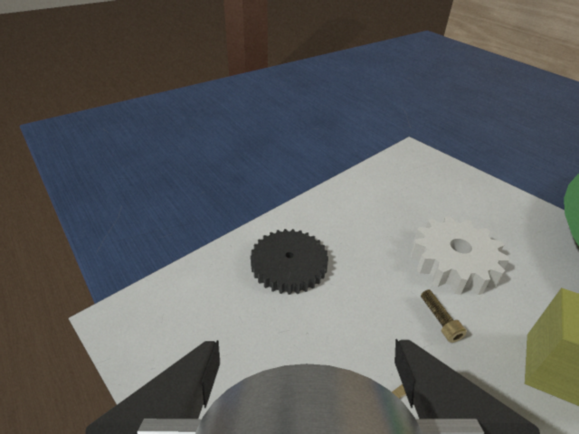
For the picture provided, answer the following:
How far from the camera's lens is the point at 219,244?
0.962 ft

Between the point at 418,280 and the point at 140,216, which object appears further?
the point at 140,216

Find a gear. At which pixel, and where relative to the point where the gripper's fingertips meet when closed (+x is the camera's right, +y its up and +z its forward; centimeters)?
(289, 261), offset (-0.7, 2.5, 10.4)

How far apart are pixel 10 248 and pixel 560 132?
5.200ft

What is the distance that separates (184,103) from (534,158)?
0.38 m

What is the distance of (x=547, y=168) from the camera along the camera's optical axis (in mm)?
381

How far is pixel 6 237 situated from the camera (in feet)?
4.68

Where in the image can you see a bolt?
[441,315]

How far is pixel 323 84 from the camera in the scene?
1.695 ft

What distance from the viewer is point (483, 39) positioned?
2.303ft

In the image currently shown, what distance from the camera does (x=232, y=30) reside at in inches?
76.03

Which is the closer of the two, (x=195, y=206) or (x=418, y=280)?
(x=418, y=280)

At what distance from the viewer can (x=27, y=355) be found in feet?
3.57

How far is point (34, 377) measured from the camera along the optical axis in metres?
1.04

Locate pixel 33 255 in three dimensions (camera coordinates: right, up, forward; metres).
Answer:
(-0.867, -0.130, 1.365)

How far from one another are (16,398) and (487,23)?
1.32 m

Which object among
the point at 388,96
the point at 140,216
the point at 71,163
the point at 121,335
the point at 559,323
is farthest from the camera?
the point at 388,96

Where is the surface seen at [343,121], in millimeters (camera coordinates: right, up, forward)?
(59, 104, 442)

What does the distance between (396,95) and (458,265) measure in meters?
0.30
